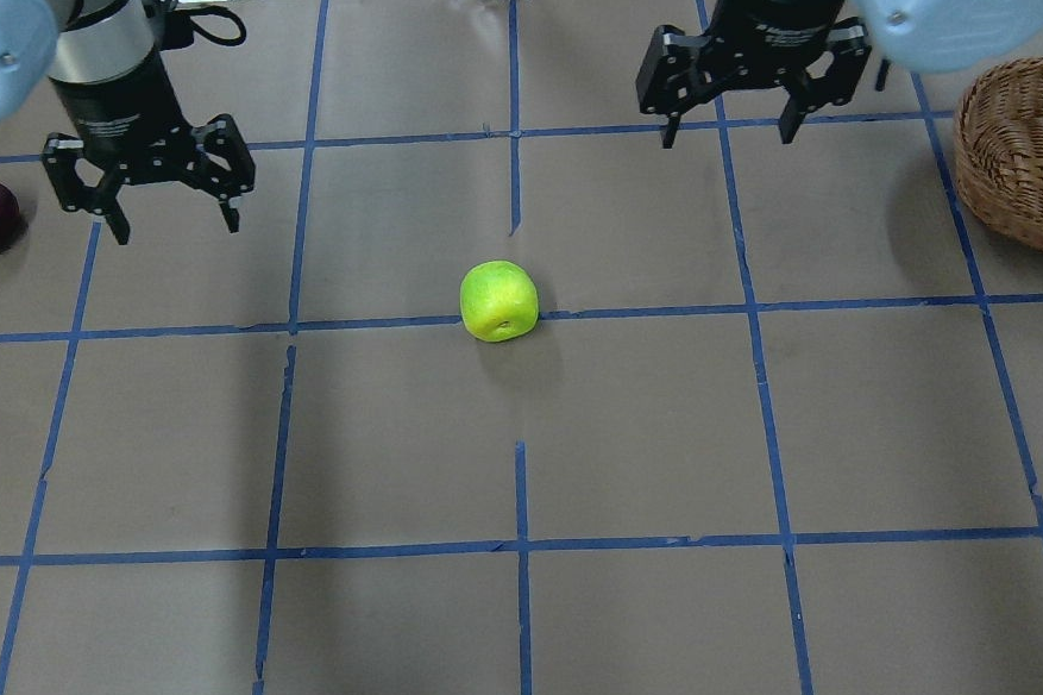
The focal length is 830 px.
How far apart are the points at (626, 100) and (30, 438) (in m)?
0.757
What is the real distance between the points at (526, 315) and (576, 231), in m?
0.146
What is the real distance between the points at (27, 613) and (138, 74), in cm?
53.2
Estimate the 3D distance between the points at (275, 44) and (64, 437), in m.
0.540
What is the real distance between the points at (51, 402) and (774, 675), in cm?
75.9
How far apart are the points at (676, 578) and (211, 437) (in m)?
0.480
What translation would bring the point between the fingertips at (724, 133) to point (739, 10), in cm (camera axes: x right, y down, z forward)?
-3.0, -4.1, -14.1
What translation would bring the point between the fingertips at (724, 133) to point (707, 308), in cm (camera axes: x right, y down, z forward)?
4.5, 12.9, 23.4
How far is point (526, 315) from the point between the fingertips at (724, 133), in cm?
27.4
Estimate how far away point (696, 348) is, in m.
0.860
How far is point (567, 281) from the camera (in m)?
0.898
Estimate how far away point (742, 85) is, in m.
0.573
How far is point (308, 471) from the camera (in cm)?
82.6
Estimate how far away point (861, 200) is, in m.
0.915
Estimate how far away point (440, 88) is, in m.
1.018
